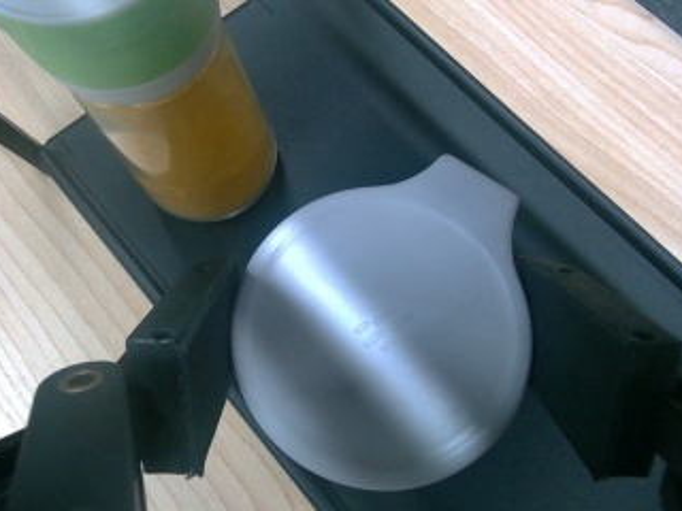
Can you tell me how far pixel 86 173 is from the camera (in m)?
0.229

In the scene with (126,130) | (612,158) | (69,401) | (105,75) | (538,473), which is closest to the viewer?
(69,401)

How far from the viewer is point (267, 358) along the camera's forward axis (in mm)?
84

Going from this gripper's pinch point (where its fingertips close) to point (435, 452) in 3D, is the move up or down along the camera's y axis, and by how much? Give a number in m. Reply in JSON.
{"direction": "down", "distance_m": 0.027}

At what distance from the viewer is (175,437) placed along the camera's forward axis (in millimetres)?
71

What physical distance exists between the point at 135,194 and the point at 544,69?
0.218 metres

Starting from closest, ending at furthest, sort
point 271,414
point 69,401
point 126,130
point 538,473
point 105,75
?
point 69,401 < point 271,414 < point 105,75 < point 126,130 < point 538,473

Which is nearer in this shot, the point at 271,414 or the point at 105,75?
the point at 271,414

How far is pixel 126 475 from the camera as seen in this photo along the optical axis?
48 mm

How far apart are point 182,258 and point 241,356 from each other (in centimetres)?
14.5

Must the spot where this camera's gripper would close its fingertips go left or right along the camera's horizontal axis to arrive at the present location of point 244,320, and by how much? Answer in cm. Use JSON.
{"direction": "left", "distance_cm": 2.6}

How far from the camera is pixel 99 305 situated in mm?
223

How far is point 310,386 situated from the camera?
8.2cm

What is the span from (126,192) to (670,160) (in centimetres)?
26.8

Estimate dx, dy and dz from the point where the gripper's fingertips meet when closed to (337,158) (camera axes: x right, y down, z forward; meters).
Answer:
(-0.009, -0.054, 0.114)

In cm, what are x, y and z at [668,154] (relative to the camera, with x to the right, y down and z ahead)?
(16.2, -5.0, 23.0)

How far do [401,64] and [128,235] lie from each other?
0.160m

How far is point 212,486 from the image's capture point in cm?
20.4

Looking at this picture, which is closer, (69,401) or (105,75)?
(69,401)

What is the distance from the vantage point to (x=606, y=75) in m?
0.242

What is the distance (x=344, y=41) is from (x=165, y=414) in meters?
0.222

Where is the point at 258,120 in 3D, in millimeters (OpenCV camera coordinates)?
(-34, -56, 192)

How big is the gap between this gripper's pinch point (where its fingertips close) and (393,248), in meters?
0.028

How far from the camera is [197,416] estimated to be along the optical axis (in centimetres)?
7.3

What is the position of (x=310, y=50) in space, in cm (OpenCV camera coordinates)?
(-1.6, -10.8, 24.2)

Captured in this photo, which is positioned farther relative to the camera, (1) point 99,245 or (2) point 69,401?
(1) point 99,245
